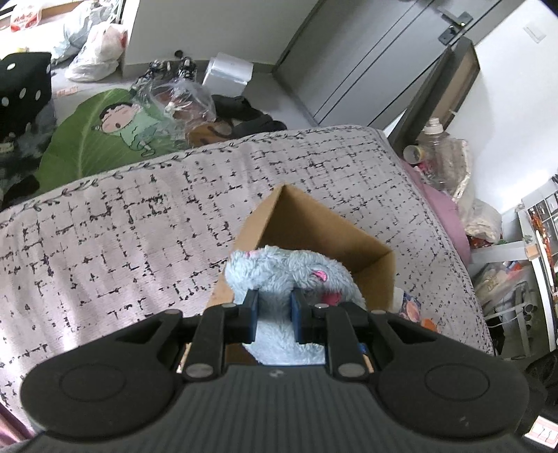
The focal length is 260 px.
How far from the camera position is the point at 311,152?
426 mm

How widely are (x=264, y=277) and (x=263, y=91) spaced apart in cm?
137.1

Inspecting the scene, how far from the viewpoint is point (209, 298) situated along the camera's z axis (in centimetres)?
26.1

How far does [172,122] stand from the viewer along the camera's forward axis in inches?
33.44

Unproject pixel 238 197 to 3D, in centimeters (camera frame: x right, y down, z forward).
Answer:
(-4.8, -4.5, 32.8)

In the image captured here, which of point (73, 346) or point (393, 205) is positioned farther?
point (393, 205)

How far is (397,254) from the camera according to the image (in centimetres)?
43.3

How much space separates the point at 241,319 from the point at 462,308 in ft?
1.92

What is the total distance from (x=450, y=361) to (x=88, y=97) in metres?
1.22

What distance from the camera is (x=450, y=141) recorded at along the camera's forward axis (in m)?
0.63

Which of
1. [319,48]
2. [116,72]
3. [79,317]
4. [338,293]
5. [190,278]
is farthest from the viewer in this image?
[319,48]

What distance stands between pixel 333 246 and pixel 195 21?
116.3 centimetres

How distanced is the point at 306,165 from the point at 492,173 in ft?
2.89

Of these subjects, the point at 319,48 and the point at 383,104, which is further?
the point at 319,48

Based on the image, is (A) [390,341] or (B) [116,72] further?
(B) [116,72]

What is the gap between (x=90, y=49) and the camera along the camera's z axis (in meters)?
0.66

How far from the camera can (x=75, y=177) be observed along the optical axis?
62.0 centimetres

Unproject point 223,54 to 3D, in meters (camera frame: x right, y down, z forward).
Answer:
(-0.259, -0.878, 1.037)

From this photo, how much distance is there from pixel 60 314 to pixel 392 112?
4.145 ft

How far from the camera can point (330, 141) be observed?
46.7cm

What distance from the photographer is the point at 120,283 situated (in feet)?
0.72

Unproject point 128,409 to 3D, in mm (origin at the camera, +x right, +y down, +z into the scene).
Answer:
(-32, 39, 40)

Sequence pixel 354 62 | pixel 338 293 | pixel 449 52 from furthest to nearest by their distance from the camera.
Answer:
pixel 354 62, pixel 449 52, pixel 338 293
